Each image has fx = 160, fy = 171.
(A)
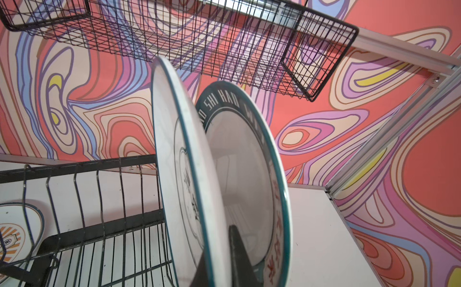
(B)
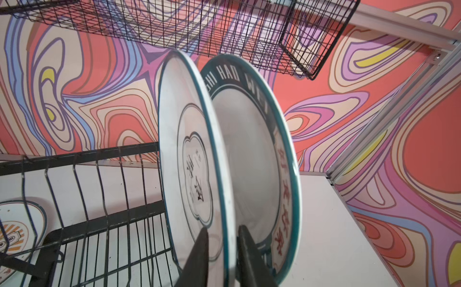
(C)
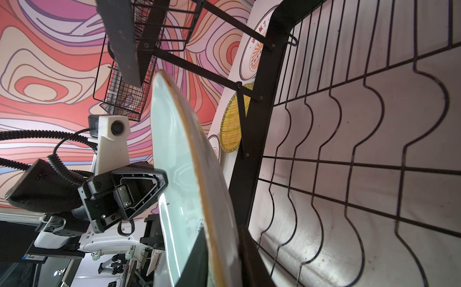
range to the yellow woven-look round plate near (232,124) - 477mm.
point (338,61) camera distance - 199mm.
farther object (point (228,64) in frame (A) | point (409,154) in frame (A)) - Point (409,154) in frame (A).
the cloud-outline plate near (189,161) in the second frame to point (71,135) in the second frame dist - 492mm.
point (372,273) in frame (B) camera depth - 405mm.
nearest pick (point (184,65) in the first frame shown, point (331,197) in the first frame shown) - Point (184,65) in the first frame shown.
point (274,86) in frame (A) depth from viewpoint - 406mm.
